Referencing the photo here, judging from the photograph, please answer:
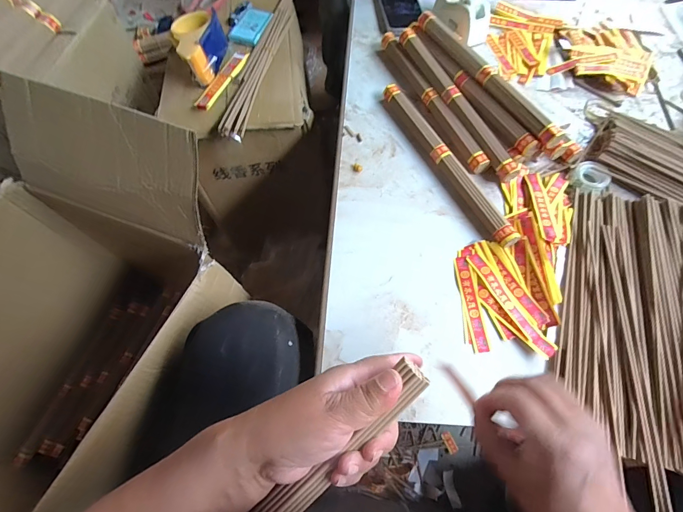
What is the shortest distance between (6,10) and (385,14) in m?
0.65

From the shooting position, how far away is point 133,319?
80.0 centimetres

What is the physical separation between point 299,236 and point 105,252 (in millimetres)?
392

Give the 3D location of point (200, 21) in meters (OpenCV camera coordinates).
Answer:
(-0.267, -0.445, 0.670)

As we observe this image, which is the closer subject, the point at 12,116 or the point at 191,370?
the point at 191,370

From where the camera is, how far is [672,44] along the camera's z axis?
0.63m

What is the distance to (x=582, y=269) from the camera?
42.3 cm

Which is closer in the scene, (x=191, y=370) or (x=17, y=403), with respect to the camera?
(x=191, y=370)

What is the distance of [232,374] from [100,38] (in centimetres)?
75.4

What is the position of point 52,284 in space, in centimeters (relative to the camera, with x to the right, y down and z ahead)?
(-53.3, 5.3, 66.0)

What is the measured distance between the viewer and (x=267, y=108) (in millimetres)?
618

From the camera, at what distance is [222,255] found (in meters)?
0.94

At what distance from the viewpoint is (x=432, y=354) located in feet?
1.29

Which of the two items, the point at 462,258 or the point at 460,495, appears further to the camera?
the point at 460,495

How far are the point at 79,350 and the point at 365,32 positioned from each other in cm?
85.1

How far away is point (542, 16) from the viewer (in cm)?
66.4

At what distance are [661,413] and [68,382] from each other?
0.95 metres

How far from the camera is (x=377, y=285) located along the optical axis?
43.2 centimetres

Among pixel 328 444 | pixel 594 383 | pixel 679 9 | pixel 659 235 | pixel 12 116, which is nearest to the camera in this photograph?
pixel 328 444

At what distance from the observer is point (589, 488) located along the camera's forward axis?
8.00 inches

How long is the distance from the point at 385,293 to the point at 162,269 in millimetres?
610

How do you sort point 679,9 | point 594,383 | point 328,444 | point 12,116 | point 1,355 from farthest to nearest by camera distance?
point 679,9 > point 1,355 > point 12,116 > point 594,383 > point 328,444

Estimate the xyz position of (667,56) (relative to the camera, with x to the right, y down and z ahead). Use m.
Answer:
(0.589, -0.360, 0.611)
